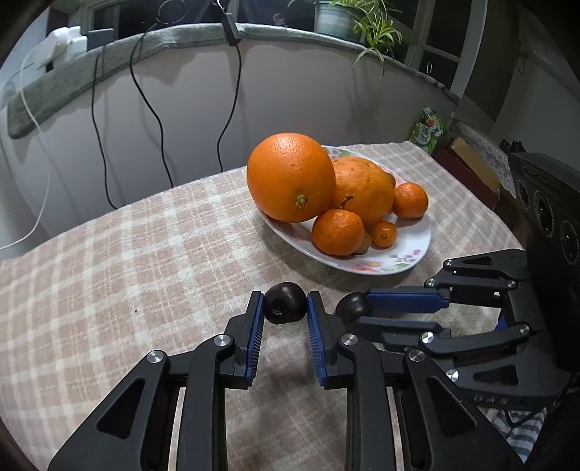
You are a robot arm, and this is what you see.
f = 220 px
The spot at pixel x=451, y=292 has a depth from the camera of 117 millimetres.
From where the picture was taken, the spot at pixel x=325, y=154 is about 144 millimetres away.
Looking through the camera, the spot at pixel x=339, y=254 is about 154 millimetres away.
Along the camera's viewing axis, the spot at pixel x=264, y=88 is 359 millimetres out.
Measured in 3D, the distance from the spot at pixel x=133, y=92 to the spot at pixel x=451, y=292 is 463 millimetres.
